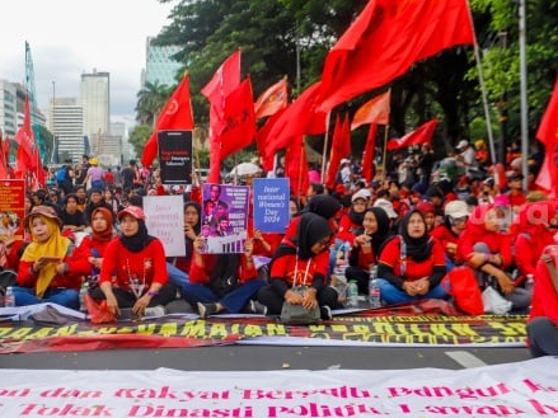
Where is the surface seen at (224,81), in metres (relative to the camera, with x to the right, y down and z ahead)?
(-0.76, -1.76, 9.85)

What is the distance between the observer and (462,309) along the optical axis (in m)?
7.23

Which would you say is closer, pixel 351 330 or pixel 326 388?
pixel 326 388

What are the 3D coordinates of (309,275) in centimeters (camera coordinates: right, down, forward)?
(29, 64, 688)

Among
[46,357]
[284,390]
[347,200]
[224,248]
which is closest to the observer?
[284,390]

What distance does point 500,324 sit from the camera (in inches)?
268

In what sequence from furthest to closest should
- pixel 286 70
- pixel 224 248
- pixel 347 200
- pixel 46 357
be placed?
pixel 286 70 > pixel 347 200 > pixel 224 248 > pixel 46 357

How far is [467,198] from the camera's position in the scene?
11.1 metres

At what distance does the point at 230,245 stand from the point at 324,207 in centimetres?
105

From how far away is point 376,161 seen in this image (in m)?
29.0

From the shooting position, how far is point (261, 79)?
26160 mm

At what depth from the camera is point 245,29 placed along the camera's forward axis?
2470cm

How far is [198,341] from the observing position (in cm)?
605

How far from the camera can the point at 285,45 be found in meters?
25.9

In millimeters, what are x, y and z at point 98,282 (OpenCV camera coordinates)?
(-1902, 778, 7418)

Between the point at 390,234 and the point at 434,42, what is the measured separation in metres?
2.33

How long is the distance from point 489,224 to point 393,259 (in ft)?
3.89

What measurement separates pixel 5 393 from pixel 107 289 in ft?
7.63

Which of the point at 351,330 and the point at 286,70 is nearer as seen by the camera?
the point at 351,330

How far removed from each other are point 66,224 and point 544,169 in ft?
24.6

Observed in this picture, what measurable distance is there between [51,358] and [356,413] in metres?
2.68

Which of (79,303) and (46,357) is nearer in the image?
(46,357)

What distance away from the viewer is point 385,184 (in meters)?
13.5
